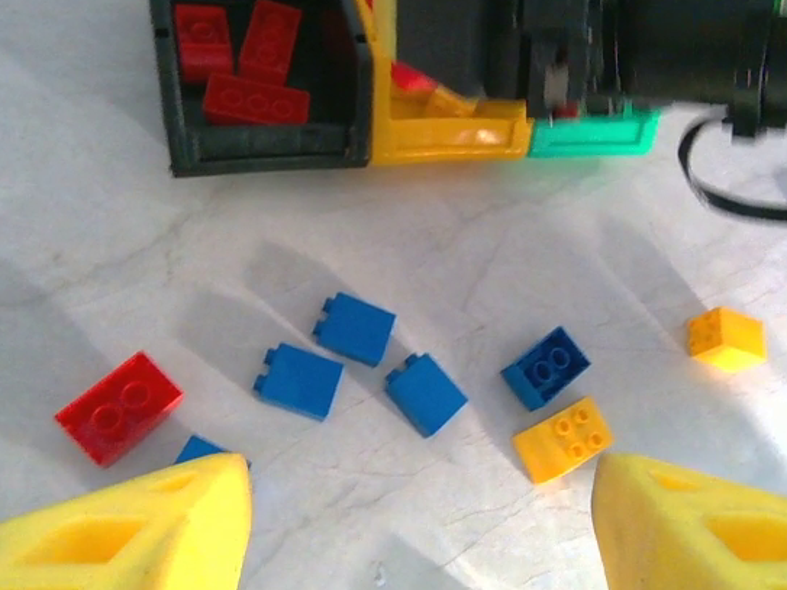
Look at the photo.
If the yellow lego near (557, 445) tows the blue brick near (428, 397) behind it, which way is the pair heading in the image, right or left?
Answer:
right
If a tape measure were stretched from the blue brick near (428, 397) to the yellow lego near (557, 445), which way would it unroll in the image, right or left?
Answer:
right
